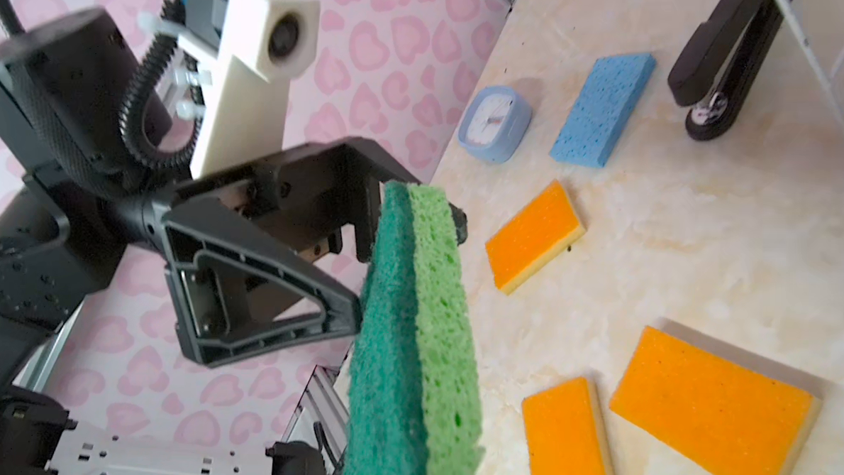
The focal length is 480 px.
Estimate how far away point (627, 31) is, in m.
0.554
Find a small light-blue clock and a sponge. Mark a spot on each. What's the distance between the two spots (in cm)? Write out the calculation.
Small light-blue clock: at (496, 120), depth ≈ 63.7 cm
Sponge: at (728, 416), depth ≈ 31.0 cm
Difference in the image plane ≈ 28.5 cm
Depth difference = 63.7 - 31.0 = 32.7 cm
Distance = √(difference in the image plane² + depth difference²) = √(28.5² + 32.7²) = 43.4 cm
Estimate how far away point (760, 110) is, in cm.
39.1
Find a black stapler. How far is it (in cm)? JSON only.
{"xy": [737, 34], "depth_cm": 39.2}
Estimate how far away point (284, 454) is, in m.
0.531
